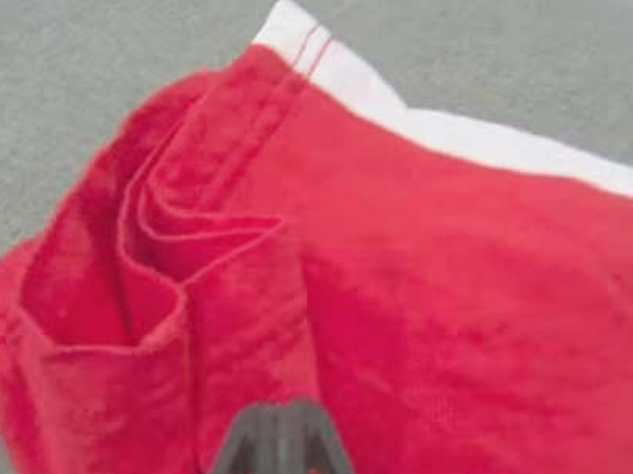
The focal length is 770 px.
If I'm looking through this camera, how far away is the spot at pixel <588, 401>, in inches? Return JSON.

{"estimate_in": 6.3}

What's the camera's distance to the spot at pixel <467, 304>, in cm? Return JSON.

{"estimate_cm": 16.7}

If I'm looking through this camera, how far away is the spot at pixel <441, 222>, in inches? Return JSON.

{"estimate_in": 7.1}

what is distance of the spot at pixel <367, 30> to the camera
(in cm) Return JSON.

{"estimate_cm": 30.7}

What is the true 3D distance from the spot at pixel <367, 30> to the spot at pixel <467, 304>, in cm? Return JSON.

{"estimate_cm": 16.7}

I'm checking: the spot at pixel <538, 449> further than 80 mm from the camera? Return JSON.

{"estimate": true}

